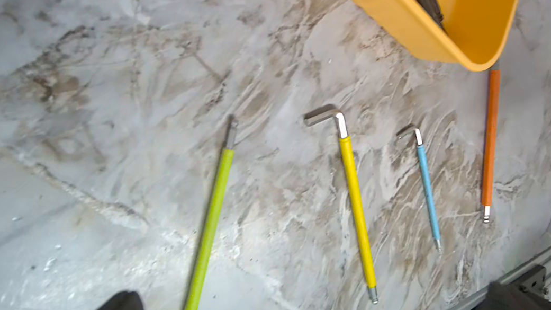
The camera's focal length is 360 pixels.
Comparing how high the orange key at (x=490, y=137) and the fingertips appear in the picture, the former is higher.
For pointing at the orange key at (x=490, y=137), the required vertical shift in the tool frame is down.
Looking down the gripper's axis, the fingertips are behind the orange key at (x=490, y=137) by 30.8 cm.
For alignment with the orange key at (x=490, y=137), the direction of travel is right.
